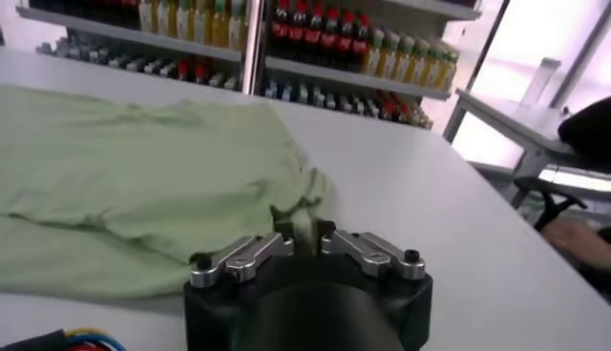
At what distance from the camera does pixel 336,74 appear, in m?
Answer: 1.40
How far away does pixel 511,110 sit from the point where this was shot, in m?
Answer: 1.08
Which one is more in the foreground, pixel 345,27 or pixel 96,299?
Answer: pixel 96,299
